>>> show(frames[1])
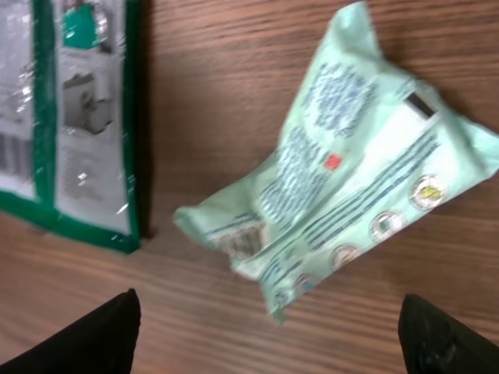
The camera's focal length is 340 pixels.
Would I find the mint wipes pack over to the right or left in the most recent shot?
Left

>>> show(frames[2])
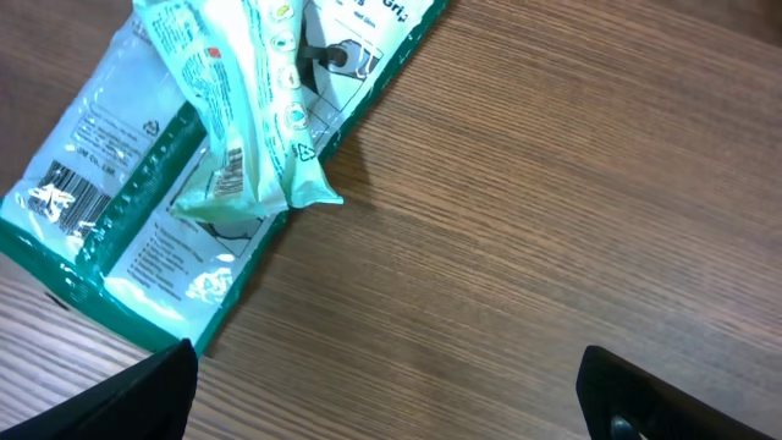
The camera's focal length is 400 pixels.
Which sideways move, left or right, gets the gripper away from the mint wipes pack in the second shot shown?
Right

